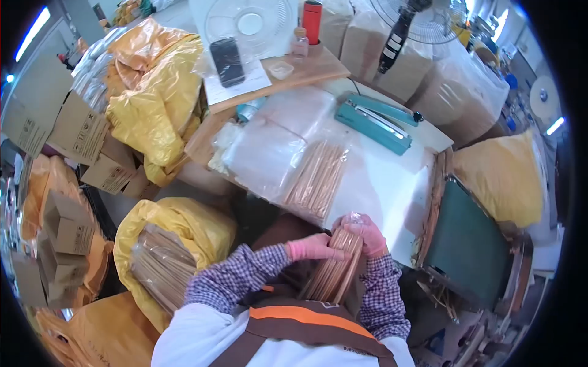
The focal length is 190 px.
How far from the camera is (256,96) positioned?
1.869 feet

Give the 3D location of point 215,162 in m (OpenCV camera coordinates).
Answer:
(-0.230, -0.058, 0.631)

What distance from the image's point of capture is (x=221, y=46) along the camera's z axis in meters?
0.426

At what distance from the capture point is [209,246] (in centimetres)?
44.8

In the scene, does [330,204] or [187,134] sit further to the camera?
[187,134]

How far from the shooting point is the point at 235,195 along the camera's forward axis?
3.228 feet

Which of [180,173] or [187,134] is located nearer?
[187,134]

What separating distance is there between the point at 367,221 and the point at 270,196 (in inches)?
11.83

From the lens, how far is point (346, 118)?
0.661 m

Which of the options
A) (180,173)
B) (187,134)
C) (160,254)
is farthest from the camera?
(180,173)

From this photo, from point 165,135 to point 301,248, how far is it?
0.589 m

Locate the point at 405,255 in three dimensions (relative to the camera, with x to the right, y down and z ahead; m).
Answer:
(0.437, 0.271, 0.523)

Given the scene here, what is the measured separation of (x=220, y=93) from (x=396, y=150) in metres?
0.668

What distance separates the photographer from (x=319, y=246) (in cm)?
38.5

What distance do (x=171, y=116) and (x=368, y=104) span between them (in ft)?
2.435

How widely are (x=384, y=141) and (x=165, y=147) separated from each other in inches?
32.21

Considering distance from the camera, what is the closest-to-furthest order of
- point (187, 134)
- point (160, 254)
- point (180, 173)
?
point (160, 254), point (187, 134), point (180, 173)

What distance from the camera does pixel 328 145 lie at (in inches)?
24.09

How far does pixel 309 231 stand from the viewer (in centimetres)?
60.6

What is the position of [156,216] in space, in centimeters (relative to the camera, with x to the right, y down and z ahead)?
(-32.9, 9.8, 41.1)

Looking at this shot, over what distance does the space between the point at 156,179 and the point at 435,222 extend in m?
1.156

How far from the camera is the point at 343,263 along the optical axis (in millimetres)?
377
